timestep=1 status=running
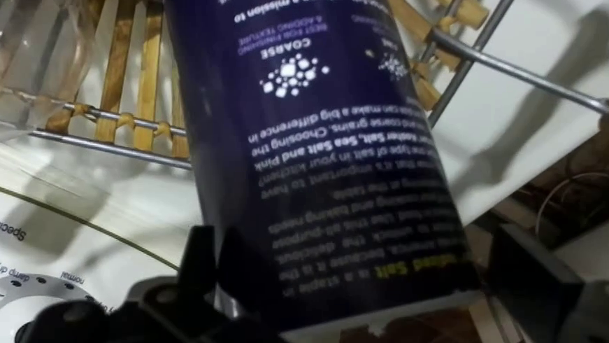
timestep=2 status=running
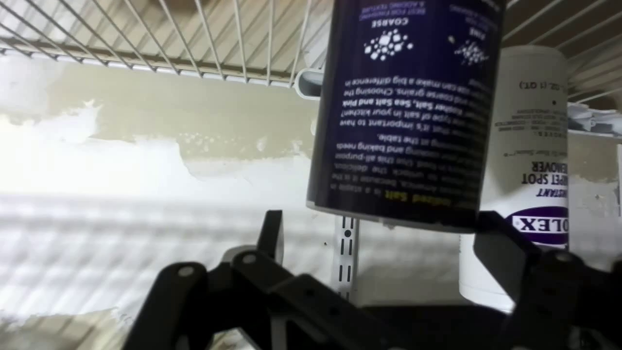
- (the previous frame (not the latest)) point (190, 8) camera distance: 159 millimetres
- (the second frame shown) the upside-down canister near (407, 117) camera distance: 133 millimetres
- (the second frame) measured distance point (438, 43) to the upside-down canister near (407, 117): 29 millimetres
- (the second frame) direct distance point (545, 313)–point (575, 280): 25 millimetres
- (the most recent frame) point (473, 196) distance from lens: 141 millimetres
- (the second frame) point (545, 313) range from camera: 83 millimetres
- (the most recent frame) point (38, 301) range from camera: 395 millimetres
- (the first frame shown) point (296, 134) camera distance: 139 millimetres
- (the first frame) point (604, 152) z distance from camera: 1541 millimetres
